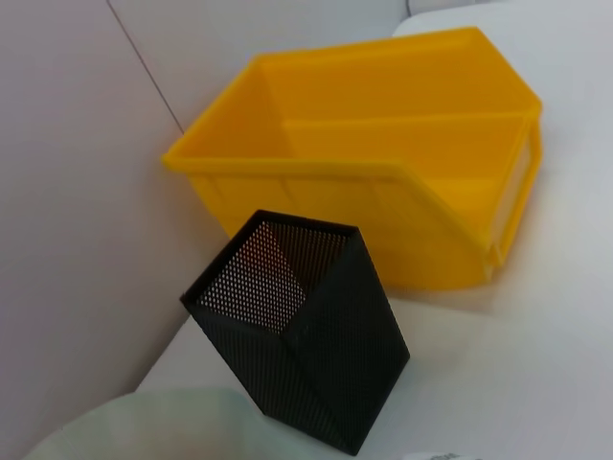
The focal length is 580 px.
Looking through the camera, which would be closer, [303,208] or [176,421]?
[176,421]

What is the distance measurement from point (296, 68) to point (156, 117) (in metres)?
0.115

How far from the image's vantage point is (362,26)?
0.659 m

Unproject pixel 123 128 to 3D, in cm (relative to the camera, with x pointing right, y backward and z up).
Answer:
(-12.4, -41.1, 7.3)

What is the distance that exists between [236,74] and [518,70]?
267 mm

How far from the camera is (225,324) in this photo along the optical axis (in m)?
0.284

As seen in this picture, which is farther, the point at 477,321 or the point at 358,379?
the point at 477,321

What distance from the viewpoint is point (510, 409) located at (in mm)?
313

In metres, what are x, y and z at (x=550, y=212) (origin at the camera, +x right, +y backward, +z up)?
(0.174, -0.408, 0.014)

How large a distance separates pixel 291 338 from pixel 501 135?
23.9 centimetres

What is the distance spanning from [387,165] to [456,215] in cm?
5.0

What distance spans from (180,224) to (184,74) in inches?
4.59

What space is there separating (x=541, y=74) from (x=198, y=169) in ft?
1.112

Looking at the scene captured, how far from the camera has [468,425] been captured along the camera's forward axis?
1.032 feet

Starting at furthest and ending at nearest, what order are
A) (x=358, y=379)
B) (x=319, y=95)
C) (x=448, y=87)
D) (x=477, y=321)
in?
(x=319, y=95)
(x=448, y=87)
(x=477, y=321)
(x=358, y=379)

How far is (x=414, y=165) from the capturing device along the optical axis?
468mm

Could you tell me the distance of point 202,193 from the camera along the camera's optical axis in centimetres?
41.9

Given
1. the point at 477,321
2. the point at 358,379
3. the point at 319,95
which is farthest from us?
the point at 319,95

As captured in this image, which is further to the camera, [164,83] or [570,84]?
[570,84]

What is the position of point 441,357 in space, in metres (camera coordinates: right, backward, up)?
(0.085, -0.351, -0.075)

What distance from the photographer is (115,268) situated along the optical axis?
414 mm

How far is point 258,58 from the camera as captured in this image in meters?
0.475

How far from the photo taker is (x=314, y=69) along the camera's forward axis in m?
0.453
